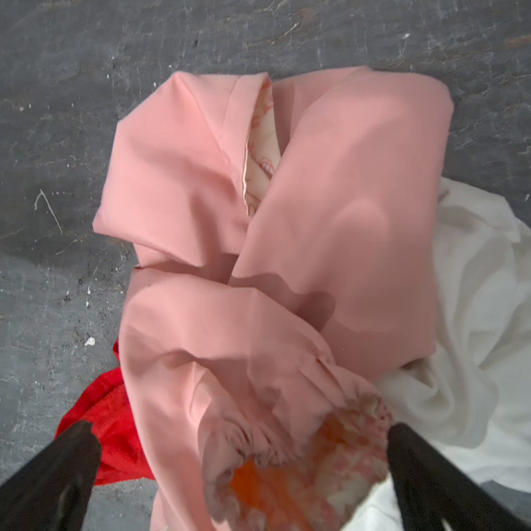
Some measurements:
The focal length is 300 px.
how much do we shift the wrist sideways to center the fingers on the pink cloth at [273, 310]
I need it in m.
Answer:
Probably 0.017 m to the right.
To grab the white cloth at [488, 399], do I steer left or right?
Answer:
Should be right.
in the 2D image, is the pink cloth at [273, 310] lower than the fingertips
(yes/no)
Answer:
No.
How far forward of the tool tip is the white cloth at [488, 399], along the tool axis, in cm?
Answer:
2.7 cm ahead.
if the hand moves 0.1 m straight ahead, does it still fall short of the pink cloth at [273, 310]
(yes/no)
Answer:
No
